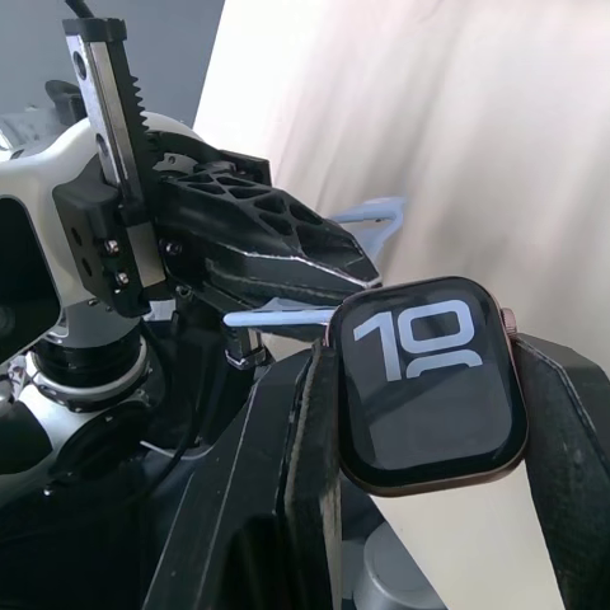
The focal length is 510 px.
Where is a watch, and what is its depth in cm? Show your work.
Location: (430, 381)
Endpoints: (408, 284), (442, 487)
Size in the image = √((442 − 408)² + (487 − 284)²) = 206 px
True size ≈ 3.8 cm
Distance from the camera = focal length × true size ÷ size in the image = 510 × 3.8 ÷ 206 = 9.4 cm
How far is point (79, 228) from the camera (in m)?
0.138
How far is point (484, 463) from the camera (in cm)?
8.2
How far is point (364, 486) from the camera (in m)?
0.084
